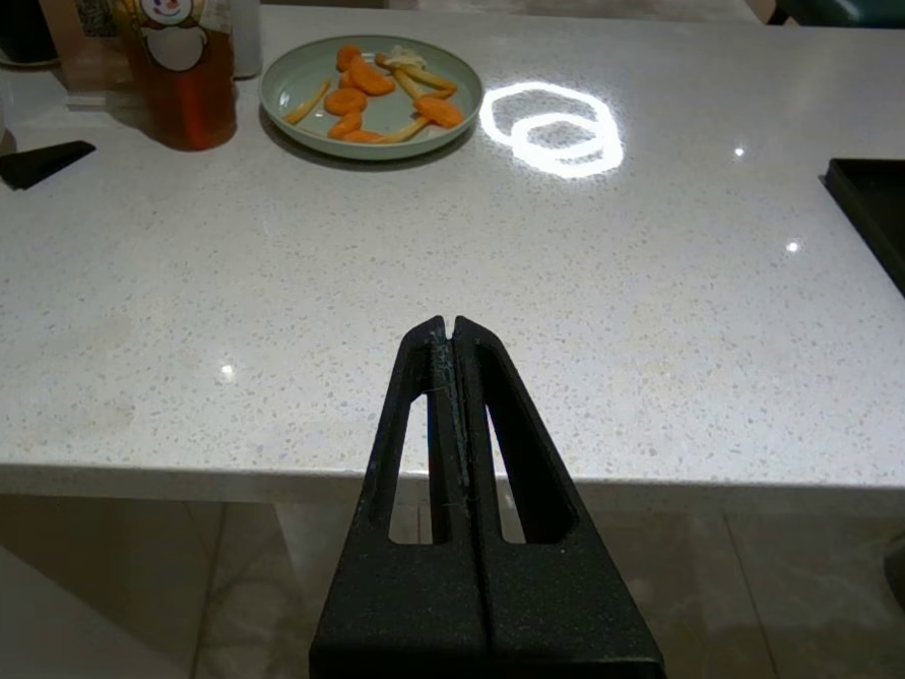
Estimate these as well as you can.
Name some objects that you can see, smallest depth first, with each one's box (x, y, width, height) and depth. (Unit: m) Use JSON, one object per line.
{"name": "carrot slice", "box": [413, 96, 50, 33], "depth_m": 0.584}
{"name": "carrot slice", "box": [324, 88, 44, 29], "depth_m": 0.604}
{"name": "green plate", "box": [260, 36, 222, 125], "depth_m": 0.614}
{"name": "carrot slice", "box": [348, 56, 49, 40], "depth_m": 0.622}

